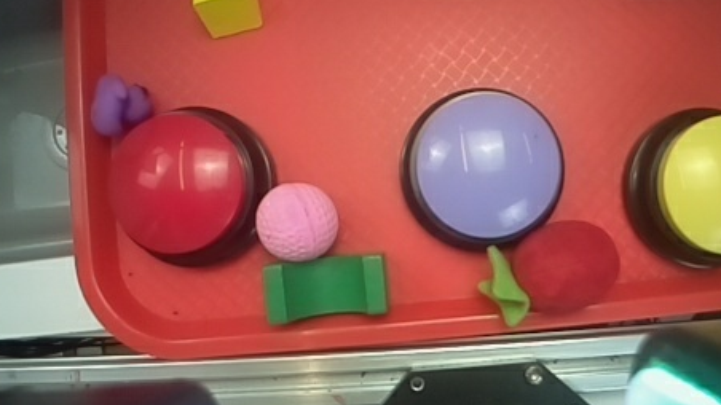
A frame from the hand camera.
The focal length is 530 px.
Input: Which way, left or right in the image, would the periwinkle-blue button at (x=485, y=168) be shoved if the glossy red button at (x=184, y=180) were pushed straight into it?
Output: right
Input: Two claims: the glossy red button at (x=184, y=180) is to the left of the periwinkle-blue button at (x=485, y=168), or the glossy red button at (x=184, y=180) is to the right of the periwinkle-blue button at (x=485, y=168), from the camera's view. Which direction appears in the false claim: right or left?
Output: right
